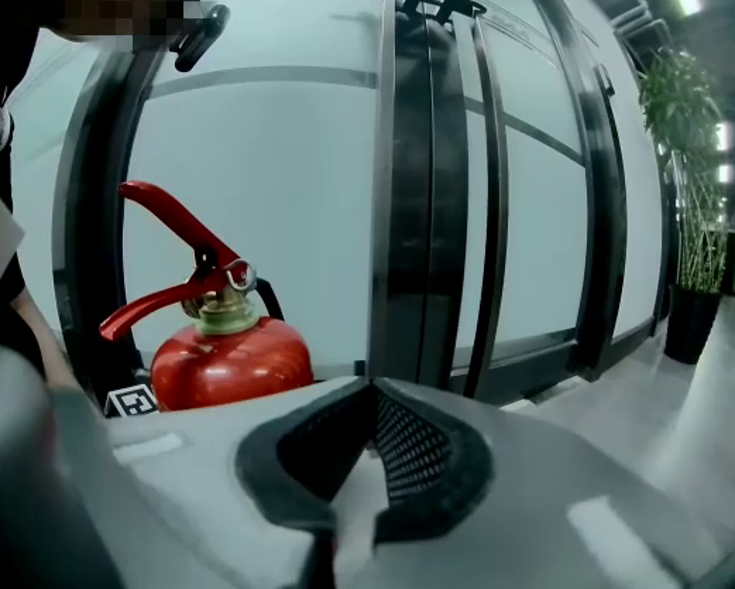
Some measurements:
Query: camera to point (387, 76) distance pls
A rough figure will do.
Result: Depth: 27 cm.
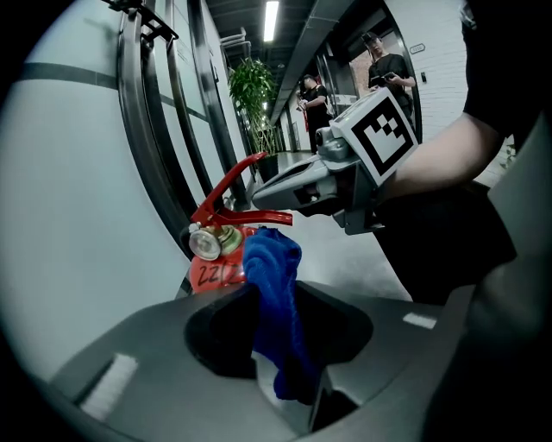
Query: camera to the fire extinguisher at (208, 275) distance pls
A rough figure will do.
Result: Depth: 12 cm.
